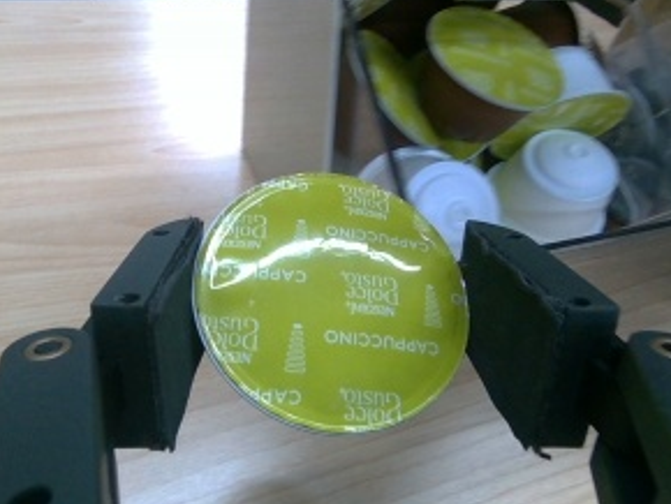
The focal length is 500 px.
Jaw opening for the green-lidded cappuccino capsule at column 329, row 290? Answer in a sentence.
The real width of the green-lidded cappuccino capsule at column 329, row 290 is roughly 0.049 m.
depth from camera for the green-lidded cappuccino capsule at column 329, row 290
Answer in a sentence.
Along the camera's viewing axis, the green-lidded cappuccino capsule at column 329, row 290 is 0.087 m out.
